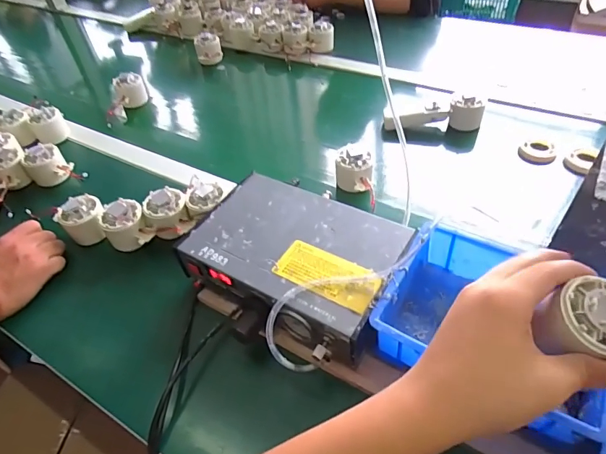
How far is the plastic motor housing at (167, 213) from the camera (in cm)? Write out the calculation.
Edges: (166, 186), (166, 239)
Physical span ≈ 7.1 cm
Apparent span = 239 - 186 = 53 px
Focal length ≈ 410 px
Distance = focal length · physical span / apparent span = 410 · 7.1 / 53 = 54.9 cm
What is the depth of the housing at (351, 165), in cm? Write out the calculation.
Edges: (354, 144), (354, 192)
Physical span ≈ 6.9 cm
Apparent span = 192 - 144 = 48 px
Distance = focal length · physical span / apparent span = 410 · 6.9 / 48 = 58.9 cm
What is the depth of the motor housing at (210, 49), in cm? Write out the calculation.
Edges: (208, 32), (208, 66)
Physical span ≈ 7.2 cm
Apparent span = 66 - 32 = 34 px
Distance = focal length · physical span / apparent span = 410 · 7.2 / 34 = 86.8 cm
